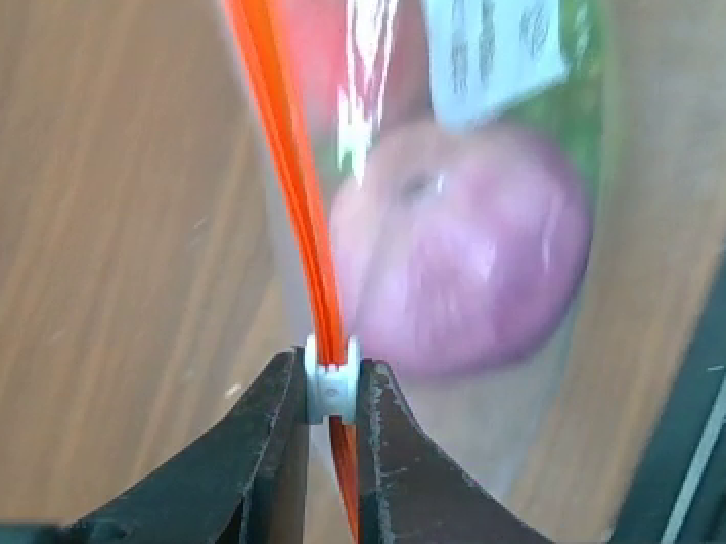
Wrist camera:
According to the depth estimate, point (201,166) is 0.399 meters from the camera.
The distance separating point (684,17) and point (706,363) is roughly 0.153 meters.
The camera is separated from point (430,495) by 0.084 meters.
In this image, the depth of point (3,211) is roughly 0.430 meters.
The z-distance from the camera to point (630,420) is 0.366 meters.
